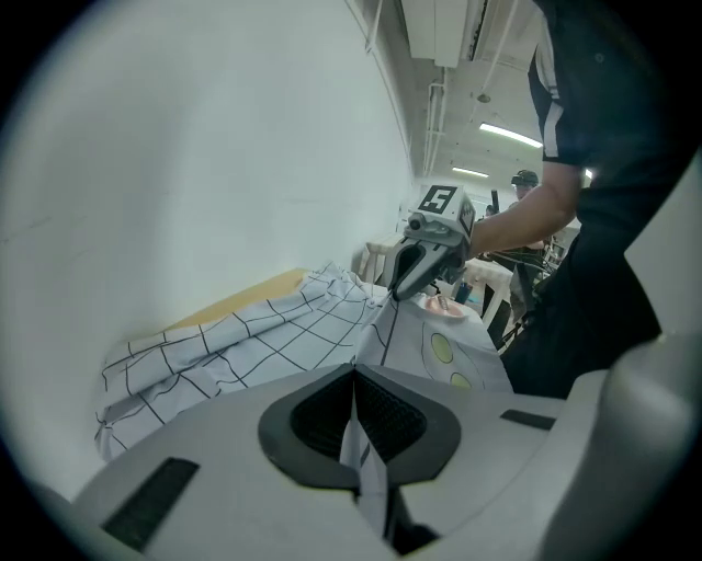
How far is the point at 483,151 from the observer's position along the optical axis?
12.371 ft

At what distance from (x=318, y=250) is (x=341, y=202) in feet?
1.04

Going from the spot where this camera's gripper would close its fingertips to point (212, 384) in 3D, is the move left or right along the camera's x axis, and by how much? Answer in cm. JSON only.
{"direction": "left", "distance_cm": 20.0}

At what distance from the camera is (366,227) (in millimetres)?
1357

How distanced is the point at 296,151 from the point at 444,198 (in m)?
0.51

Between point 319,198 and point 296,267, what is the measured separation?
1.008 ft

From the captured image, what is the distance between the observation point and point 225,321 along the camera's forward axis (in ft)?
0.86

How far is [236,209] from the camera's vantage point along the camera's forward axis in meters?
0.33

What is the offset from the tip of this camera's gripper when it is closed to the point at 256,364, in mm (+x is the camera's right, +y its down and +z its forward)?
(-154, 69, 101)

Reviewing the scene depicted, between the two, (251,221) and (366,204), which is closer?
(251,221)

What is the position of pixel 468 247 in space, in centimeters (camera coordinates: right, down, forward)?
(17.9, -5.5, 22.9)

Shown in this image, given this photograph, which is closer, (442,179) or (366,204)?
(366,204)

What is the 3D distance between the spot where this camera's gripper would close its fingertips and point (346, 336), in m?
0.20

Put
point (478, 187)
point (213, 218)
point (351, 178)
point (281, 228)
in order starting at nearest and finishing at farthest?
point (213, 218) → point (281, 228) → point (351, 178) → point (478, 187)

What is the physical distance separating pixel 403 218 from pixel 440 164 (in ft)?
12.08

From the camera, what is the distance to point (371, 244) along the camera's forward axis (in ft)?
3.61

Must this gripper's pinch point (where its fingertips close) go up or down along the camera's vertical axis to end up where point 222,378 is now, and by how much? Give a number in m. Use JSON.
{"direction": "down", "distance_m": 0.080}

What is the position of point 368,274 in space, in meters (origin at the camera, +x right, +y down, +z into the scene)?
(0.100, -0.057, 1.254)

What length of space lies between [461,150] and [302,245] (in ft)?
21.45

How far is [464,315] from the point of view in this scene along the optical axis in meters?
0.38

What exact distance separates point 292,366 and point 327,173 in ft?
2.42

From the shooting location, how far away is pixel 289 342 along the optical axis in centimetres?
26.4

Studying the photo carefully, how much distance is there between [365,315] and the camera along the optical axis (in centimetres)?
37.0

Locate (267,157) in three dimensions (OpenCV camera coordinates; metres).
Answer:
(-0.240, -0.342, 0.361)

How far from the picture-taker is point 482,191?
4.92 meters

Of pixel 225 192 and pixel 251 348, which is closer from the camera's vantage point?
pixel 251 348

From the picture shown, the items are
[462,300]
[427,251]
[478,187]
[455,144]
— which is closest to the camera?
[427,251]
